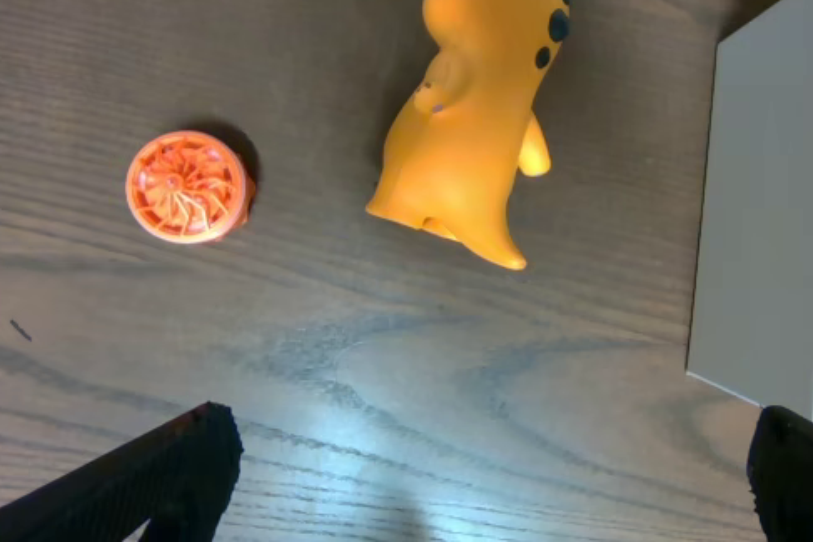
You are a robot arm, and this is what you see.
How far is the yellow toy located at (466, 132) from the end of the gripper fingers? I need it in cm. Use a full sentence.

Measured at the fingertips, my distance to the yellow toy located at (466, 132) is 14.8 cm.

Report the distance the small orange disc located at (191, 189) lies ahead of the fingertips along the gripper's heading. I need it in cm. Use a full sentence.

The fingertips would come level with the small orange disc located at (191, 189) after a forward move of 16.0 cm.

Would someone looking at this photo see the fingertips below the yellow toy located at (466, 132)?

Yes.

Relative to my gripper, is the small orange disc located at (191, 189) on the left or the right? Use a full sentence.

The small orange disc located at (191, 189) is positioned to the gripper's left.

